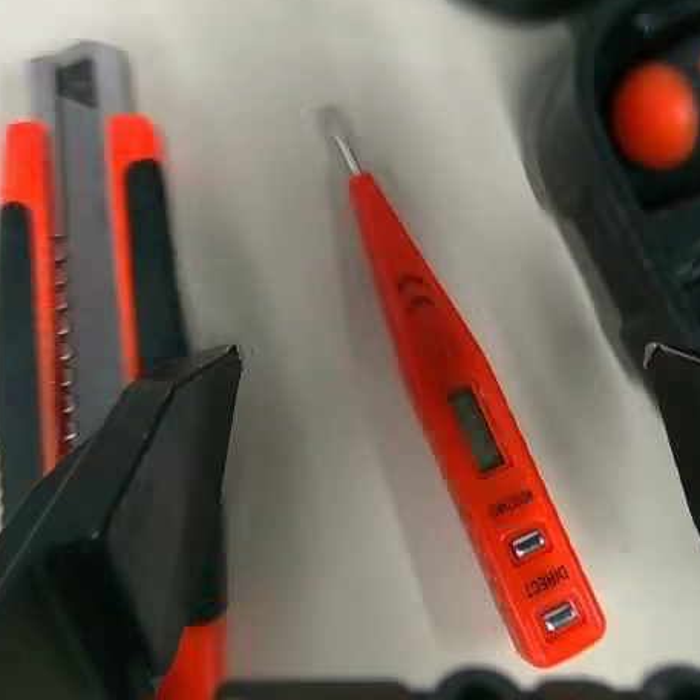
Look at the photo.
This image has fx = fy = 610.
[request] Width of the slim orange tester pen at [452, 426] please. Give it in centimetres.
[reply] 1.7cm
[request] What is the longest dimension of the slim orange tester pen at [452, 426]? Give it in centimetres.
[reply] 11.4cm
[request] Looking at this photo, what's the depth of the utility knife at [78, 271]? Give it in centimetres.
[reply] 11.3cm
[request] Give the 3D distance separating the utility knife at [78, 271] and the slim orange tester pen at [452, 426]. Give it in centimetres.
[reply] 7.6cm
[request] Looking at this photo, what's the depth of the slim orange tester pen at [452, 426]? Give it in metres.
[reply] 0.117m
